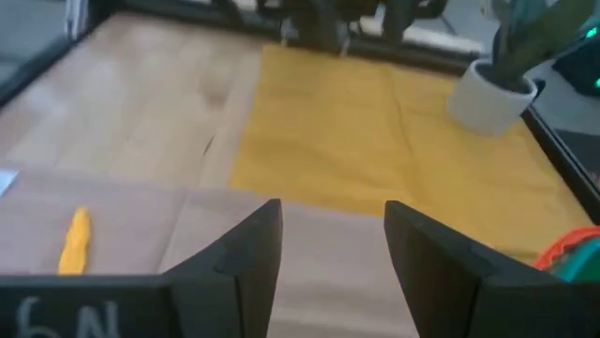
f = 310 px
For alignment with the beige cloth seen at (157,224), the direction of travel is left.
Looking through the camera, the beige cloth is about 0.27 m away.
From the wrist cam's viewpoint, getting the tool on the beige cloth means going down.
